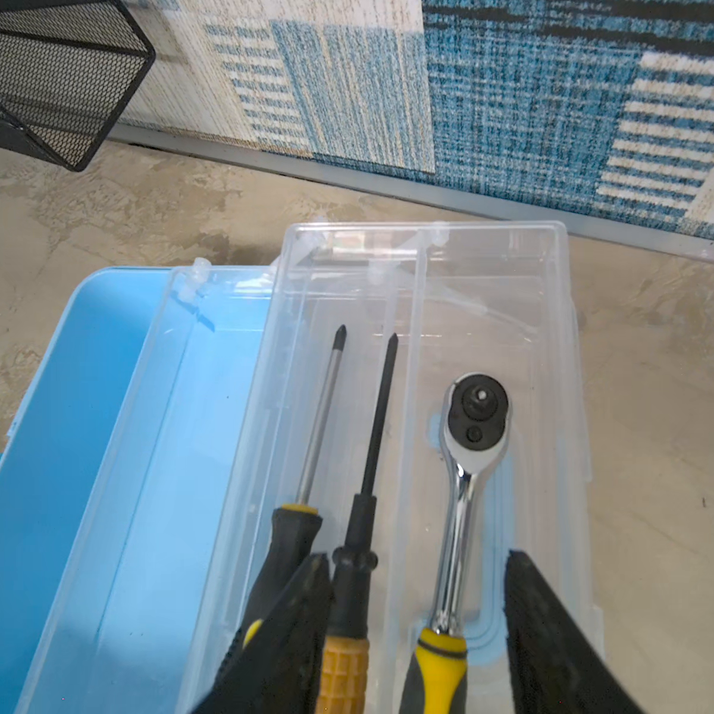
Before grasping the yellow-handled ratchet at (463, 494), should you move the gripper right? Yes.
How much reach is still needed along the approach axis to get level with the yellow-handled ratchet at (463, 494) in mm? 46 mm.
